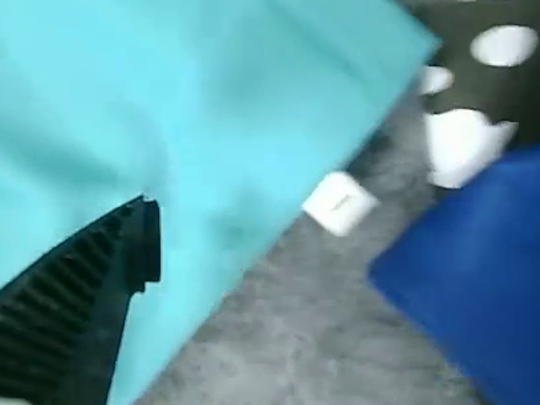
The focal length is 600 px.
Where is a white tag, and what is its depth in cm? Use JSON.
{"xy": [340, 202], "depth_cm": 17.0}
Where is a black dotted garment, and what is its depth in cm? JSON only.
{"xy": [524, 45], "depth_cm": 13.5}
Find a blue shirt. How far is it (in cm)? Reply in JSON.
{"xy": [519, 275], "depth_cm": 13.0}
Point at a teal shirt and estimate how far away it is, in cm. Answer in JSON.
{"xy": [15, 37], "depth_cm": 16.1}
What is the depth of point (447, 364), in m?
0.19
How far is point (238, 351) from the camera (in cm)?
19.1
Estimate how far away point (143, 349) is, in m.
0.19
